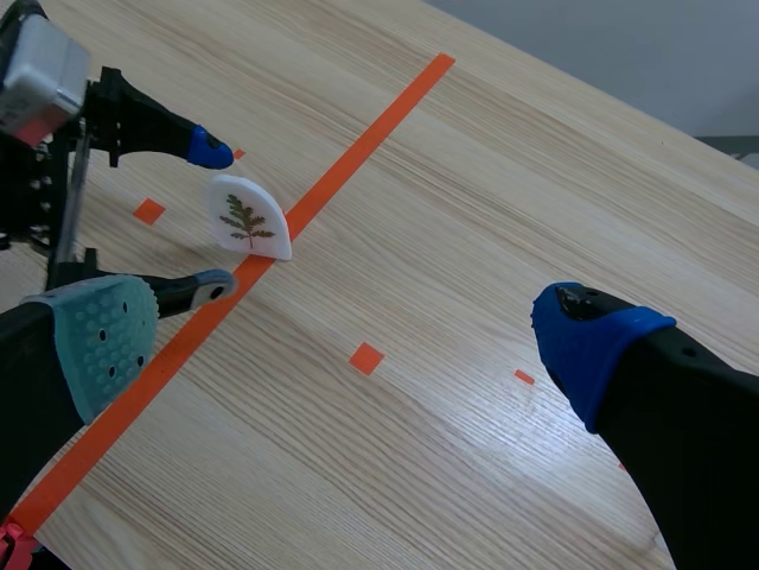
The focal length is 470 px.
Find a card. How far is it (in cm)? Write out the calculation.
Pixel: (247, 219)
Edges: (208, 209), (286, 224)
Size in pixels = √((286 − 208)² + (224 − 209)²) = 79 px
Real size ≈ 5.5 cm
Depth = focal length × real size / size in pixels = 470 × 5.5 / 79 = 32.7 cm
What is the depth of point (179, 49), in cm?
45.5
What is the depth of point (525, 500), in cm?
31.3
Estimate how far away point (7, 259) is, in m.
0.346
